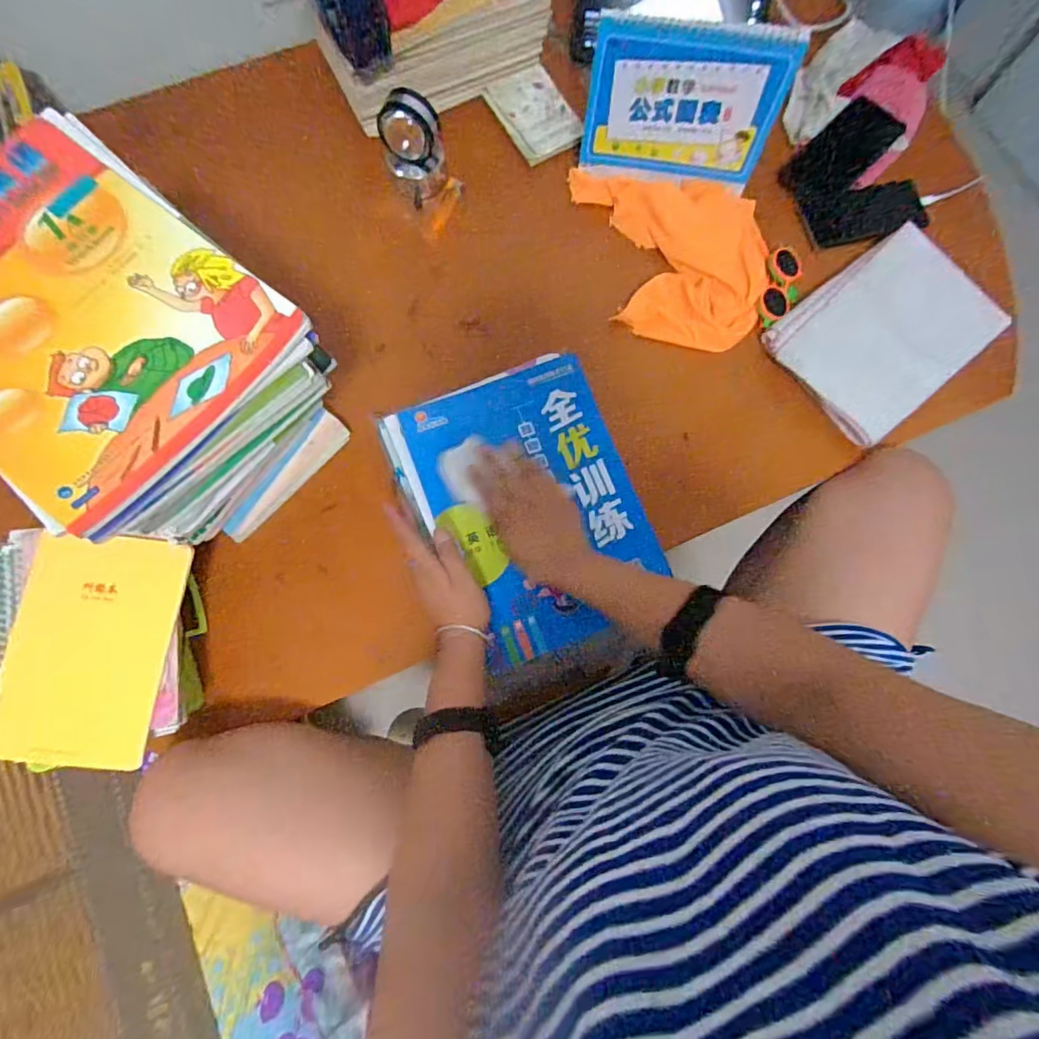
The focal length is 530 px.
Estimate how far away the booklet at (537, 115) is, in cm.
69.6
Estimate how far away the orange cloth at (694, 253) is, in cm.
66.0
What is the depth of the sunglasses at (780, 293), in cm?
64.6
